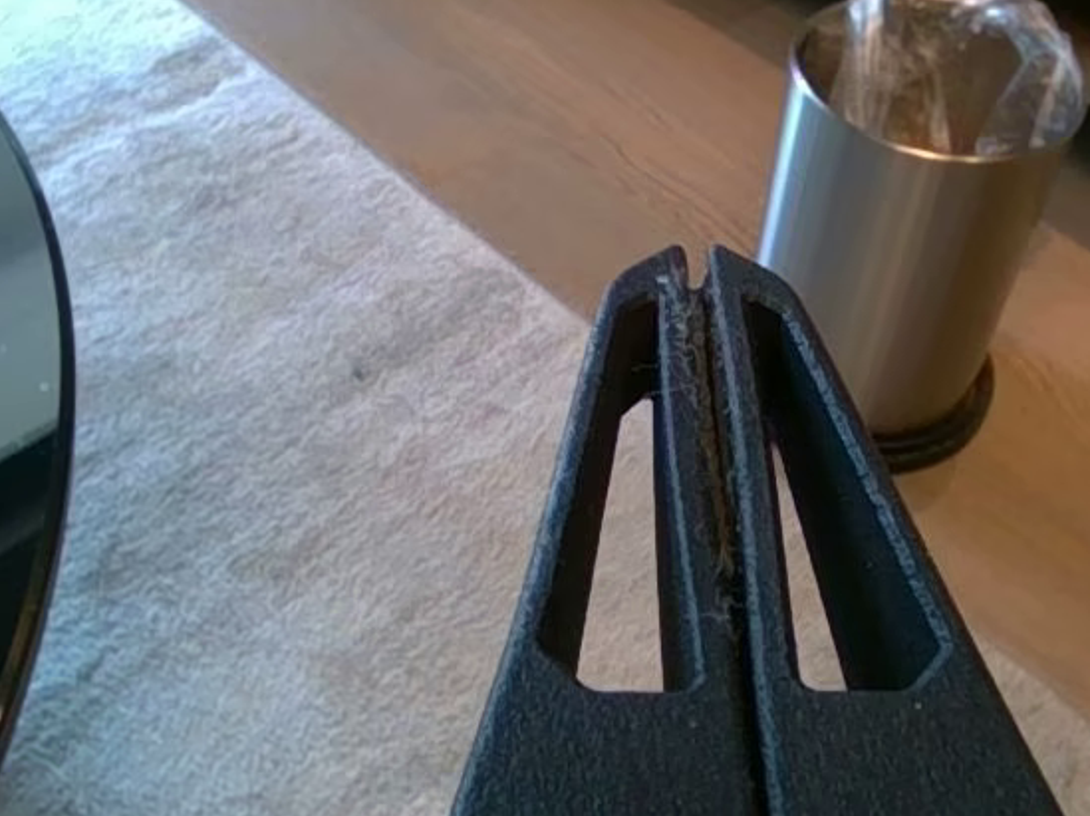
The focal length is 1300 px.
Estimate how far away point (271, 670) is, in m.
0.889
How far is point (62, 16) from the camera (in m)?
1.398
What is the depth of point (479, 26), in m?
1.428
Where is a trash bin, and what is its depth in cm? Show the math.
Position in the image: (932, 68)
Edges: (775, 173), (1024, 254)
Apparent span = √((1024 - 775)² + (254 - 173)²) = 262 px
True span ≈ 18.1 cm
Depth = focal length · true span / apparent span = 1300 · 18.1 / 262 = 89.8 cm
